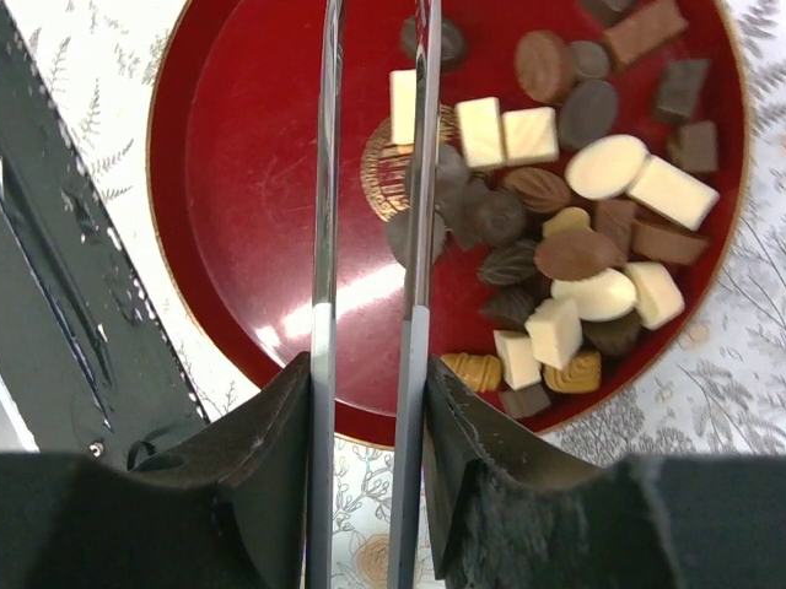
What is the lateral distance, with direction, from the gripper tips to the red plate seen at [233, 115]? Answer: Left 0.077 m.
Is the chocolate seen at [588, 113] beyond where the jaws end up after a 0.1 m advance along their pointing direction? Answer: Yes.
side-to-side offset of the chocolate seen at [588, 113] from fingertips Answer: Right 0.106 m.
